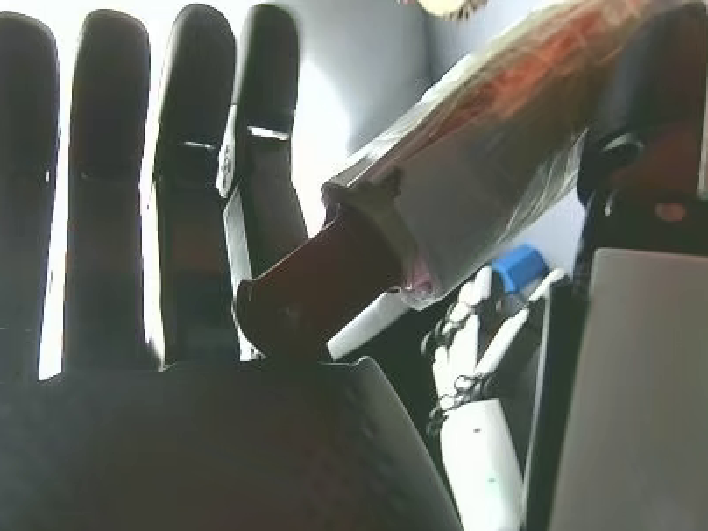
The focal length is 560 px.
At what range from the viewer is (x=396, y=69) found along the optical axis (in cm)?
46.9

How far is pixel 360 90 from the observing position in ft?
1.51

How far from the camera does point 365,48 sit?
0.45 metres

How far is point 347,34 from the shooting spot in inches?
17.12

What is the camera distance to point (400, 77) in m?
0.47

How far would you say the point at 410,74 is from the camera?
479mm

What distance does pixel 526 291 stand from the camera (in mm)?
483
